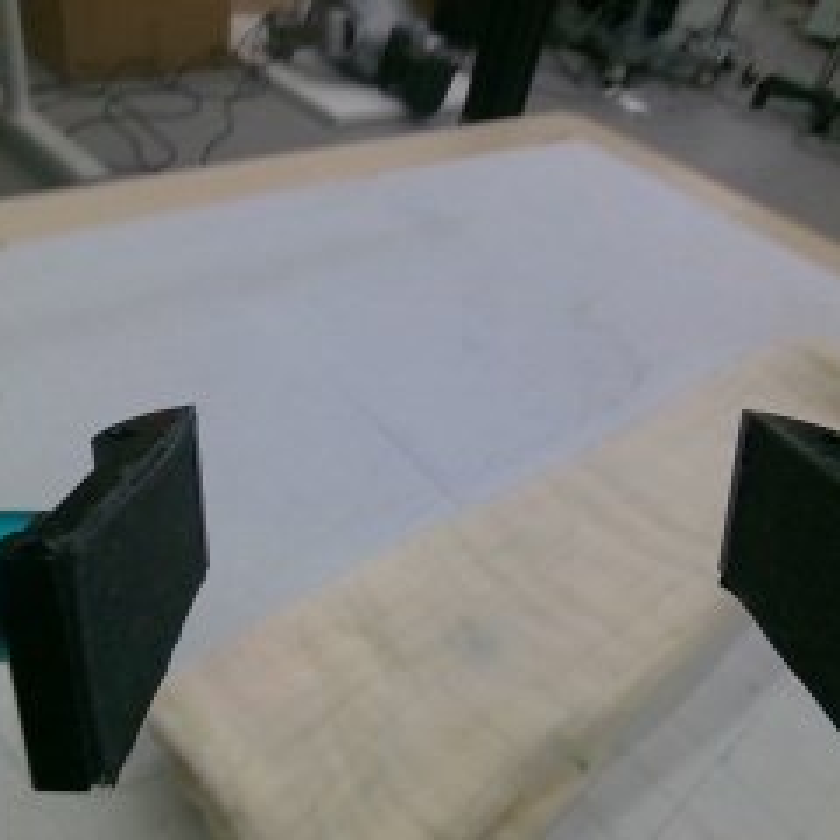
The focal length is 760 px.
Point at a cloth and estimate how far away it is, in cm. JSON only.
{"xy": [411, 712], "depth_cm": 17.7}
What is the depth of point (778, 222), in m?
0.518
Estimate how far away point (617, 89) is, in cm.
293.9
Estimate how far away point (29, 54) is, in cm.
206.4
